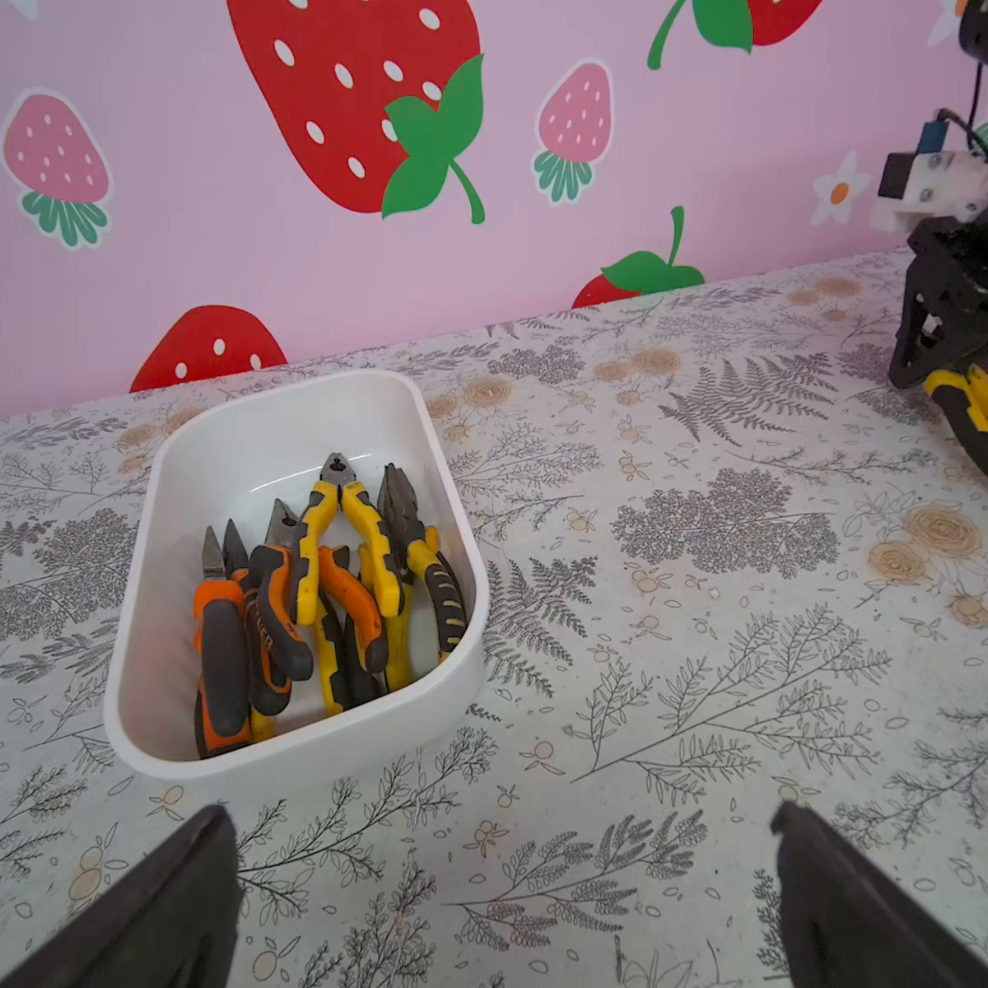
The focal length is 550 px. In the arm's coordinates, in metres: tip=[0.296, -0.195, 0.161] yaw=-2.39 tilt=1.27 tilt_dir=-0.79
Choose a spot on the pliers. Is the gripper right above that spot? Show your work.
Pliers: at (339, 491)
Where the gripper would land: (556, 982)
Error right in the picture ≈ -0.124 m
Error up in the picture ≈ 0.223 m
Picture right, in the arm's axes = (cos(yaw), sin(yaw)) = (cos(-2.39), sin(-2.39)) = (-0.731, -0.683)
Picture up, in the arm's axes = (-sin(yaw), cos(yaw)) = (0.683, -0.731)
Move = error right × picture right + error up × picture up = -0.124 × (-0.731, -0.683) + 0.223 × (0.683, -0.731) = (0.243, -0.078) m
Goal = tip + move = (0.296, -0.195) + (0.243, -0.078) = (0.539, -0.273) m
Length of the move = √(0.243² + (-0.078)²) = 0.255 m
Lined up (within 0.02 m)? 0.255 ≥ 0.02, so no
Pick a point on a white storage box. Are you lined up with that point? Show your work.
White storage box: at (252, 450)
Where the gripper would land: (556, 982)
Error right in the picture ≈ -0.188 m
Error up in the picture ≈ 0.257 m
Picture right, in the arm's axes = (cos(yaw), sin(yaw)) = (cos(-2.39), sin(-2.39)) = (-0.731, -0.683)
Picture up, in the arm's axes = (-sin(yaw), cos(yaw)) = (0.683, -0.731)
Move = error right × picture right + error up × picture up = -0.188 × (-0.731, -0.683) + 0.257 × (0.683, -0.731) = (0.313, -0.059) m
Goal = tip + move = (0.296, -0.195) + (0.313, -0.059) = (0.609, -0.254) m
Length of the move = √(0.313² + (-0.059)²) = 0.319 m
Lined up (within 0.02 m)? 0.319 ≥ 0.02, so no
